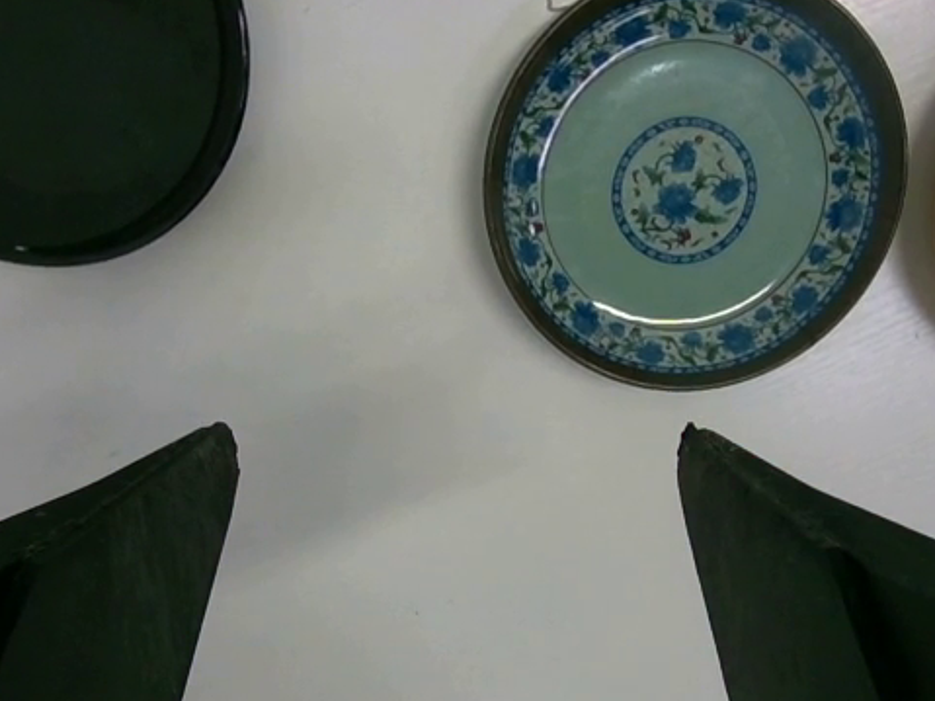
Quick one: depth of the black plate @ (45, 69) in inches? Digits only. -> 10.3
Which direction and how far sideways to align the fingertips with the blue-grey plate @ (697, 172) in inches? Digits only. Positive means right. -> +3.3
Should the hand be moved left or right to match up with the black plate @ (45, 69)? -> left
